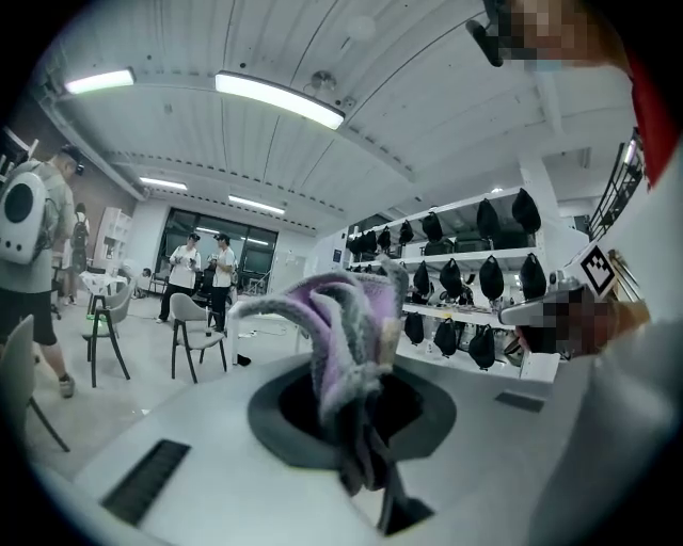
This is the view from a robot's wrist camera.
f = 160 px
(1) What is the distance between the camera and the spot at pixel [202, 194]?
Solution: 317 centimeters
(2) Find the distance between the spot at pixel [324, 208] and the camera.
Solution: 349 centimeters
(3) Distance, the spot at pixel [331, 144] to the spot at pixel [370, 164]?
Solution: 64 centimeters
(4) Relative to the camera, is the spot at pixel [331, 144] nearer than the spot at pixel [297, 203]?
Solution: Yep
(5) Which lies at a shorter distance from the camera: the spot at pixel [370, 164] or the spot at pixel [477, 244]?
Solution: The spot at pixel [477, 244]
